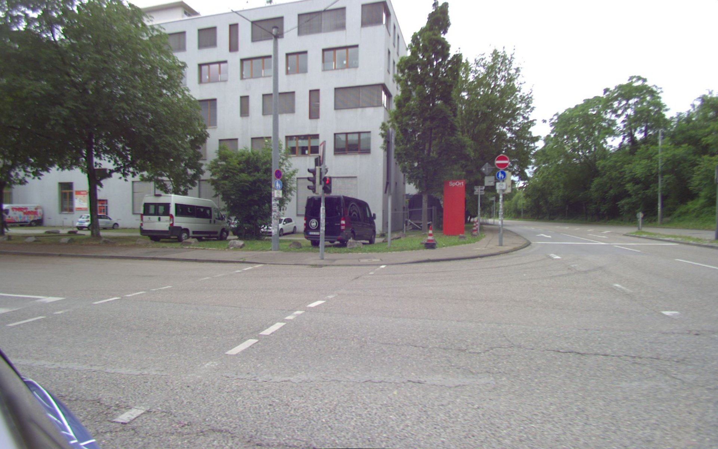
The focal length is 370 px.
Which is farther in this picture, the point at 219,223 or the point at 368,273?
the point at 219,223

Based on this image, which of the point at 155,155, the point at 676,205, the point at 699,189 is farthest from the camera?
the point at 676,205

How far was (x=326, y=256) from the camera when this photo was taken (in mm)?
14459

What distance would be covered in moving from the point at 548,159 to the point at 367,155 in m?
38.3

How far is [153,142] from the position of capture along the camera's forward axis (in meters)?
19.3

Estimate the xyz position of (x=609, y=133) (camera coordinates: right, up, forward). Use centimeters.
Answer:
(3210, 1090, 4674)

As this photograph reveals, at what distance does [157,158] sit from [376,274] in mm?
14973

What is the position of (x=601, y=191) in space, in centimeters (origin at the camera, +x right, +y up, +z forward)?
(3527, 446, 5307)

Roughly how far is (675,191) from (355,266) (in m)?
43.3

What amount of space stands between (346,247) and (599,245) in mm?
12330

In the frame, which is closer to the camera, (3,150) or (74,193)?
(3,150)

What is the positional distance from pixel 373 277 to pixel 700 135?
46.1 m

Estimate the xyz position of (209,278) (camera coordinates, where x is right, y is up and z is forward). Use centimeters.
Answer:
(-393, -148, 1023)

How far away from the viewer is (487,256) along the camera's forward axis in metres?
13.7

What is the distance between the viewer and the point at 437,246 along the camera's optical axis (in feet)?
54.2

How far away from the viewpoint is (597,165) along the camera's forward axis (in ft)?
155

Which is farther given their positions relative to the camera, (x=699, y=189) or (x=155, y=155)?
(x=699, y=189)

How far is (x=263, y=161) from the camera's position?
20.5 metres

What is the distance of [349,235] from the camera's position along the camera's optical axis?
16319 mm

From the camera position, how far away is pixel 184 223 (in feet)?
65.0

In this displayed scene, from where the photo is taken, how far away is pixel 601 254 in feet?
45.4

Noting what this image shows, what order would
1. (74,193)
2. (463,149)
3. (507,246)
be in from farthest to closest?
(74,193) → (463,149) → (507,246)

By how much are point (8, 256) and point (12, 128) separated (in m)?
6.23
